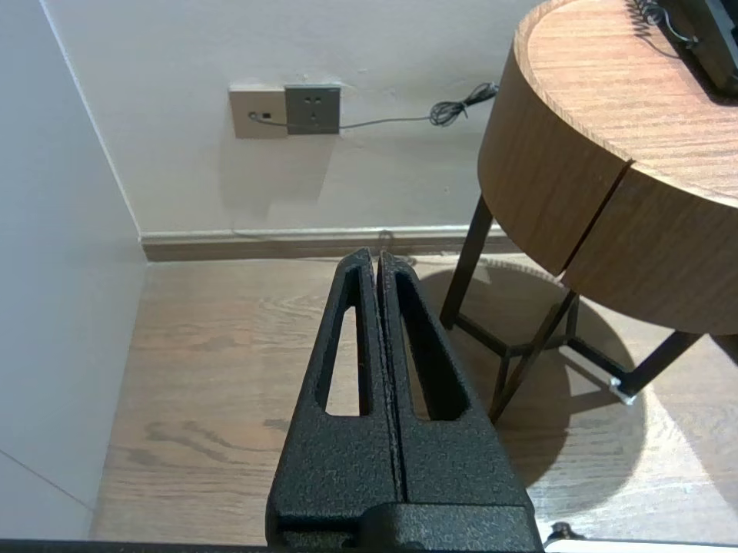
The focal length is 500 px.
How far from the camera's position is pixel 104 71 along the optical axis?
715 millimetres

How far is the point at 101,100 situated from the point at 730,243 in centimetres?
82.0

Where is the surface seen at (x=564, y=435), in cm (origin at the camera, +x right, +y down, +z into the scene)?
(33.8, 27.8, 88.6)

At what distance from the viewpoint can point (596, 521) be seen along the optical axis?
799 mm

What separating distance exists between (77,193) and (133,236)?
0.241 m

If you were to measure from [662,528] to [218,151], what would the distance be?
0.948m

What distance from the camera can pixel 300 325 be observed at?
0.996 metres

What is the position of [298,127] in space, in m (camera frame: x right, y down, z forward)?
(-0.119, -0.248, 0.830)

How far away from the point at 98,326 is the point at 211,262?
1.056ft

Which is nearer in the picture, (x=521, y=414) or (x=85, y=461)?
(x=85, y=461)

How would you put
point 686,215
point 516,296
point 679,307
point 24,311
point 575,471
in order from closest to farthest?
1. point 686,215
2. point 679,307
3. point 24,311
4. point 575,471
5. point 516,296

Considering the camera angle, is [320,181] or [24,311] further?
[320,181]

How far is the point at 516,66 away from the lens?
494mm

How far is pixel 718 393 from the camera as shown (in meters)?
0.961

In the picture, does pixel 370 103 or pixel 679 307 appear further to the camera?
pixel 370 103

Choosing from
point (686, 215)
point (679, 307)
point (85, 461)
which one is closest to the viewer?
point (686, 215)

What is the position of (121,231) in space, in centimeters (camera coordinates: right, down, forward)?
(-46.6, -8.5, 90.9)

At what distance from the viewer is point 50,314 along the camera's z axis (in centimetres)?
64.9

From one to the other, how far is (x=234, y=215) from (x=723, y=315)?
0.806 meters

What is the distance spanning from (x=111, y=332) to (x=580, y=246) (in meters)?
0.764

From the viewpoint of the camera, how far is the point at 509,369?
929 mm

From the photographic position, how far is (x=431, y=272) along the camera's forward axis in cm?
108.8

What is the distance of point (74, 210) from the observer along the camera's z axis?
722mm
